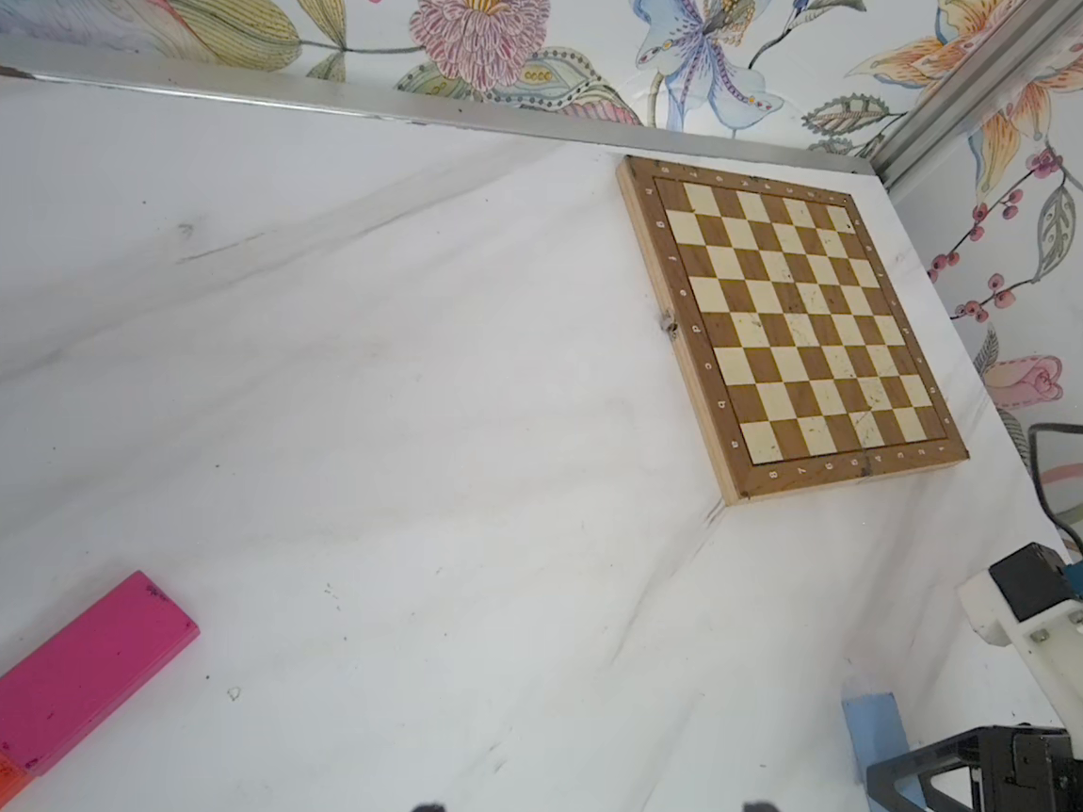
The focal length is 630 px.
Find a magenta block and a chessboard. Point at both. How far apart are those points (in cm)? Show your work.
Magenta block: pixel (105, 654), depth ≈ 21.6 cm
Chessboard: pixel (802, 364), depth ≈ 44.1 cm
Difference across the image ≈ 33.8 cm
Depth difference = 44.1 − 21.6 = 22.5 cm
Straight-line distance = √(difference across the image² + depth difference²) = √(33.8² + 22.5²) = 40.6 cm
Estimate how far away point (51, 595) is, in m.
0.227
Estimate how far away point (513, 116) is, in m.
0.447
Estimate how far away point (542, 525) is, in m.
0.325
